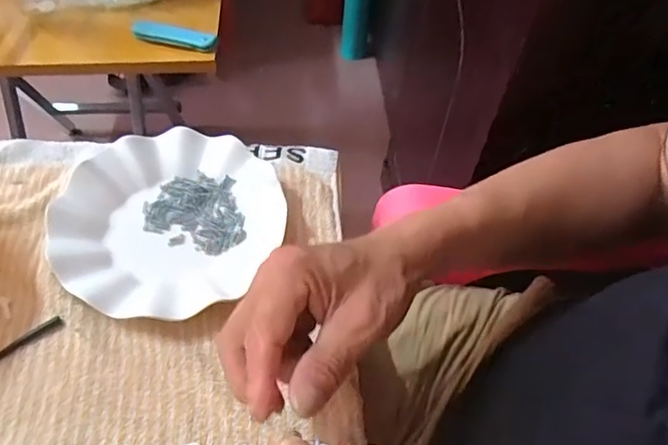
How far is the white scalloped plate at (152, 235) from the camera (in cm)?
42.6
